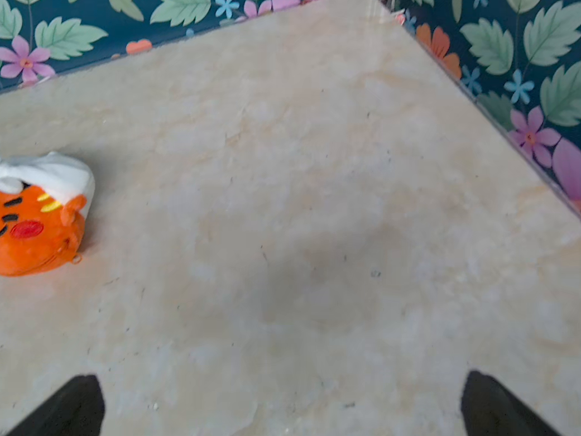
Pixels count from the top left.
L/R offset to the orange tiger toy from the tips? No need to be exact. Spell it out.
One hundred seventy-five millimetres left
How much more forward travel do the fingers need to be level with the orange tiger toy? No need to be exact. Spell it out.
One hundred eighty-three millimetres
